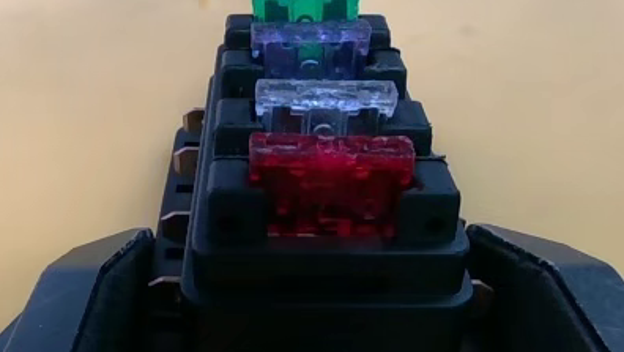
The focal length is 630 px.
wondering how long the red fuse is
Give it in m. No need to be exact. Answer: 0.02
Depth reading at the red fuse (m)? No need to be exact. Answer: 0.08
